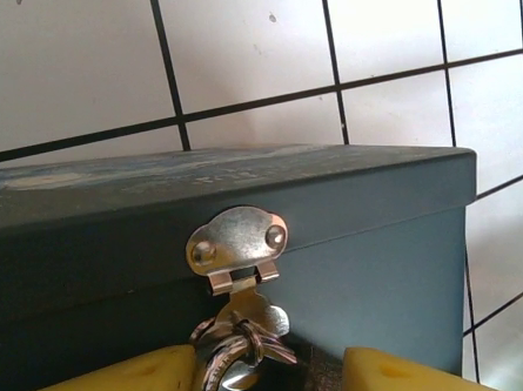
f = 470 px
How far away from the fingertips is the small metal hasp at (236,245)?
(A) 0.5 inches (B) 0.2 inches (C) 1.0 inches (D) 0.1 inches
-> C
